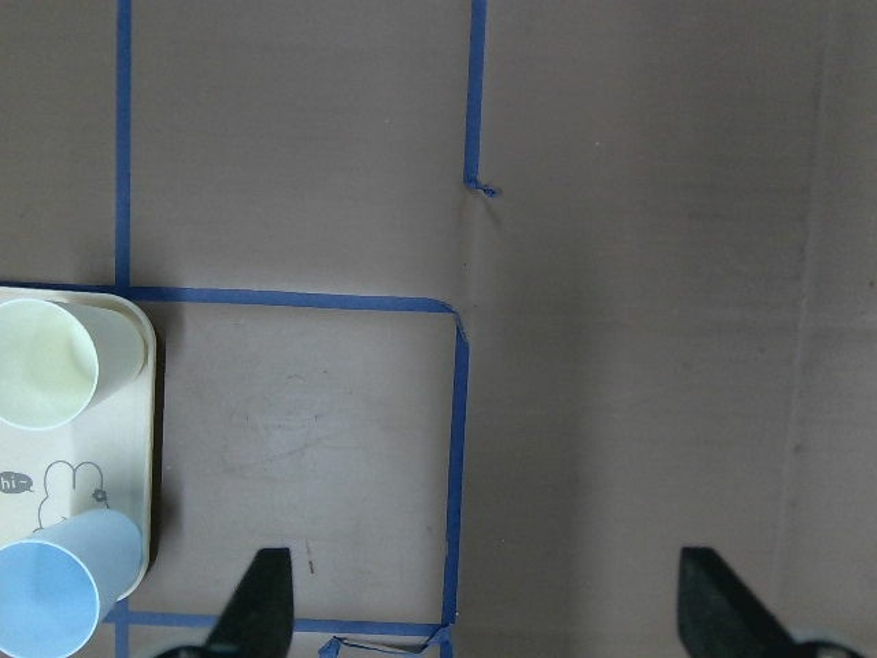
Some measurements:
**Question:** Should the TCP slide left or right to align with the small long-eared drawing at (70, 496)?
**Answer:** Left

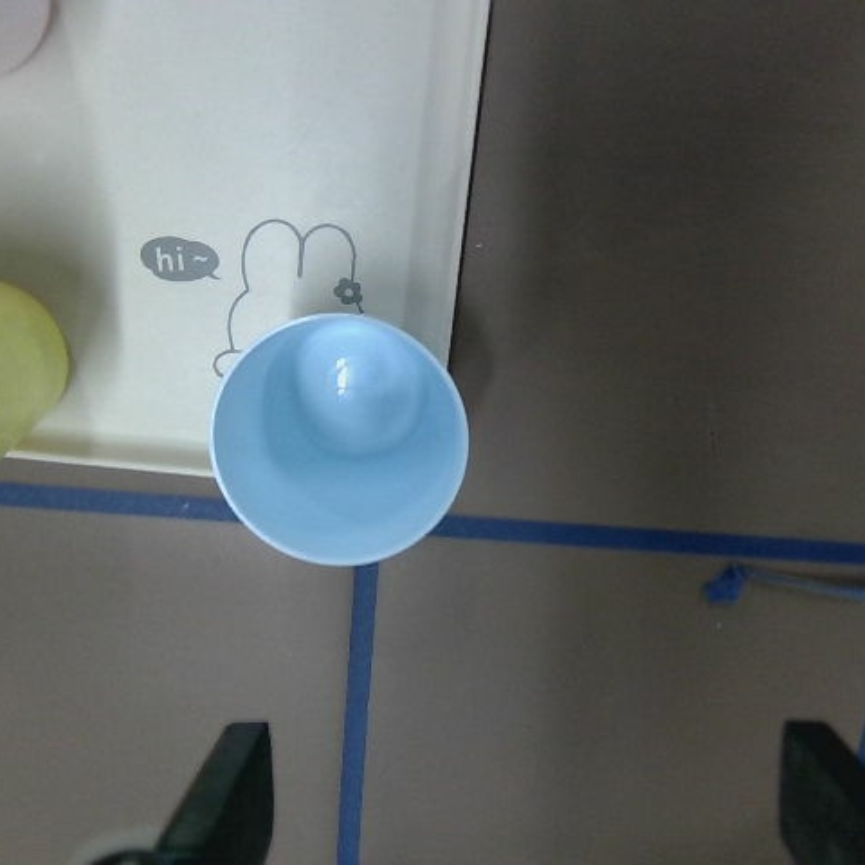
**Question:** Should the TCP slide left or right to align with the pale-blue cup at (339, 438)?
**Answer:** Left

